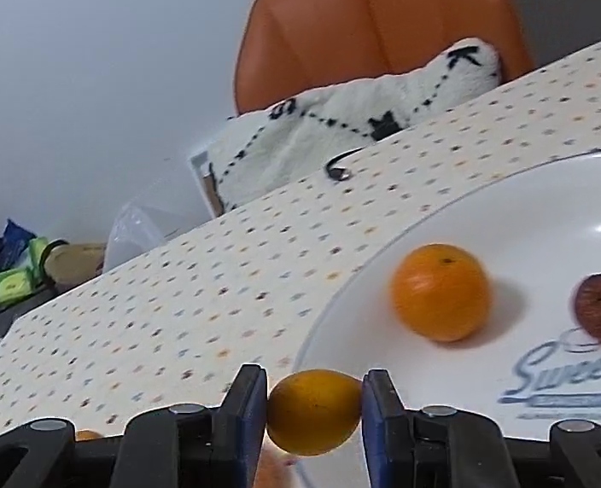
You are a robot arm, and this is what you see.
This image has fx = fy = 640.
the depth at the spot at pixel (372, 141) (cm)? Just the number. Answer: 86.3
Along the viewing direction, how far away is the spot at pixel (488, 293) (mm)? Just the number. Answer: 256
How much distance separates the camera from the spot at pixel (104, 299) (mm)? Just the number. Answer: 558
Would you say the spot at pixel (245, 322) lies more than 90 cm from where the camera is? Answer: no
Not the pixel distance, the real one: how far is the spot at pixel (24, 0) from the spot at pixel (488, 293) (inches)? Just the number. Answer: 71.4
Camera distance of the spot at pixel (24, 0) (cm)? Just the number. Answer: 165.5
